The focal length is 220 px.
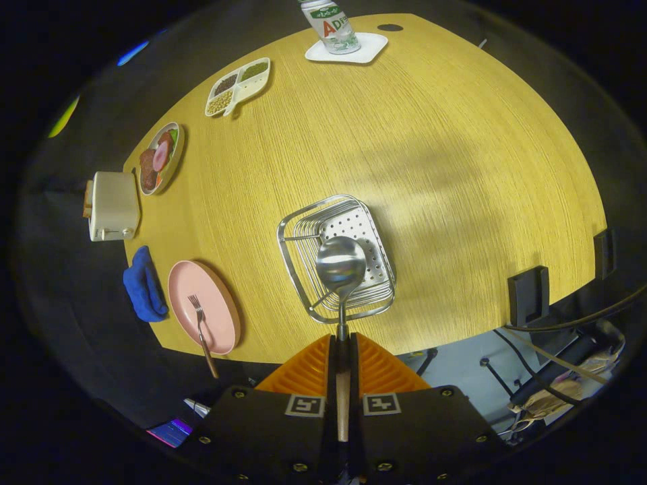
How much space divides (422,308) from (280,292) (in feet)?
0.607

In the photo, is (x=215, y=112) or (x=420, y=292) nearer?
(x=420, y=292)

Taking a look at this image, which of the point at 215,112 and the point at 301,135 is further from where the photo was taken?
the point at 215,112

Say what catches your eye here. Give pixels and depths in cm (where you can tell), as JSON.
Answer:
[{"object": "pink plate", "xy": [220, 316], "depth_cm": 34.1}, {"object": "wire cutlery holder", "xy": [380, 296]}, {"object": "blue cloth", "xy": [144, 283]}, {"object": "desk", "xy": [447, 168], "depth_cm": 20.4}]

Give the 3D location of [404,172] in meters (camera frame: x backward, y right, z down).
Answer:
(-0.223, 0.091, -0.093)

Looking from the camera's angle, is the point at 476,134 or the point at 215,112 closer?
the point at 476,134

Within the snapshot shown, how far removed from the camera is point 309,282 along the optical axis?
0.268 metres

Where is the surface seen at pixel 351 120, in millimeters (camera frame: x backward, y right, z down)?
(-244, 32, -186)

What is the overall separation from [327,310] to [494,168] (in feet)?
0.947

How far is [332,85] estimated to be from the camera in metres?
0.251

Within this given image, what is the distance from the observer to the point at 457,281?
0.201 meters

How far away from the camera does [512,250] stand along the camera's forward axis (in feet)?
0.573

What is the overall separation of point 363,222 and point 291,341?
22.1 centimetres

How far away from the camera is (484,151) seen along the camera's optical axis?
0.598 ft

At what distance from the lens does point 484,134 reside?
0.179m

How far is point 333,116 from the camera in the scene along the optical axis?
9.98 inches

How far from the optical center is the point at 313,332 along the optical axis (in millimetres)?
273
